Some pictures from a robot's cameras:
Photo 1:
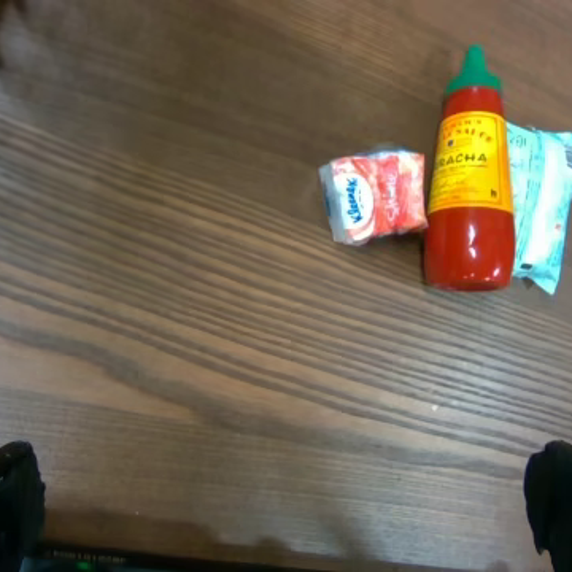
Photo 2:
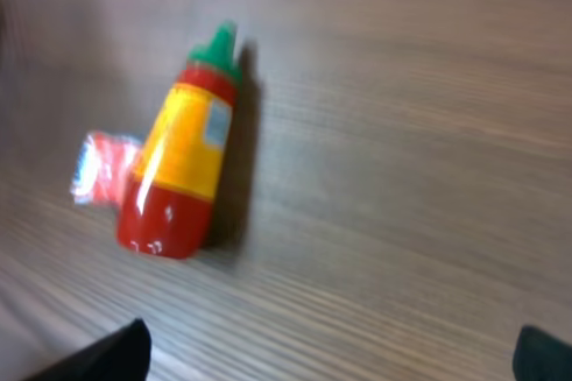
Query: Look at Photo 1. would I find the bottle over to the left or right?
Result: Right.
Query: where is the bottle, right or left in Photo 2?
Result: Left.
